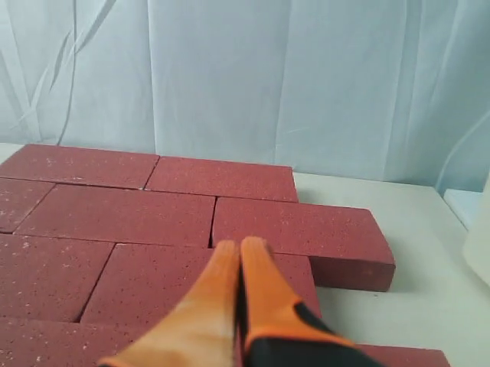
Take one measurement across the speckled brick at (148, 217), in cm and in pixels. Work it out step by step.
True size ~ 23.3 cm
Endpoints: (35, 209), (210, 222)
Size in the image = sqrt((210 - 35)**2 + (222 - 209)**2) = 175 px
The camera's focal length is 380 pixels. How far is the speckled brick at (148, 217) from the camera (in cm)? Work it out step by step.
Distance from the camera = focal length * true size / size in the image = 380 * 23.3 / 175 = 50.6 cm
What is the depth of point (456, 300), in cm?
49.1
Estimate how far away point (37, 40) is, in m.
0.708
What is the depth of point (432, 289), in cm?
50.6
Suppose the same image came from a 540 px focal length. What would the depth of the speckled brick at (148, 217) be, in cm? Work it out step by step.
Distance from the camera = focal length * true size / size in the image = 540 * 23.3 / 175 = 71.9 cm
